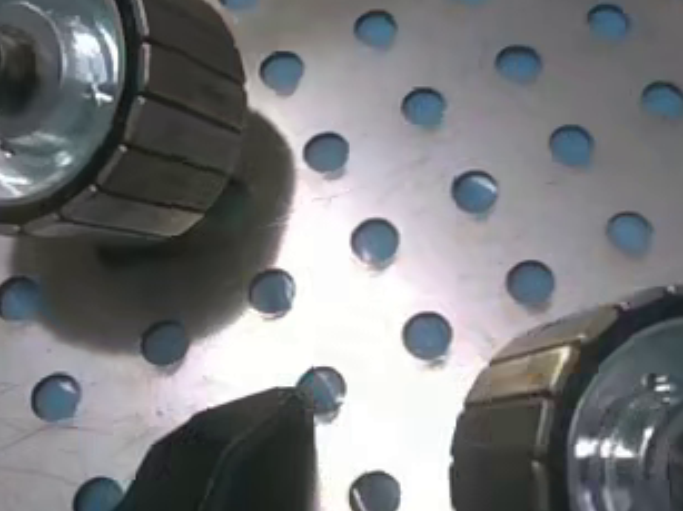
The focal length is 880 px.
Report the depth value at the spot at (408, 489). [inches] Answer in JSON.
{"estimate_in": 4.0}
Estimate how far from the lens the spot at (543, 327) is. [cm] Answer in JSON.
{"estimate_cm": 9.8}
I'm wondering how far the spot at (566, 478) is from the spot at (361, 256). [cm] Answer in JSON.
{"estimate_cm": 4.7}
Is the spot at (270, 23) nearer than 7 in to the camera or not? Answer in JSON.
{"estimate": true}
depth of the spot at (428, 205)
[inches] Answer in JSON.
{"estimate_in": 4.6}
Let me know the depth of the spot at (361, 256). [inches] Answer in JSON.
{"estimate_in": 4.5}
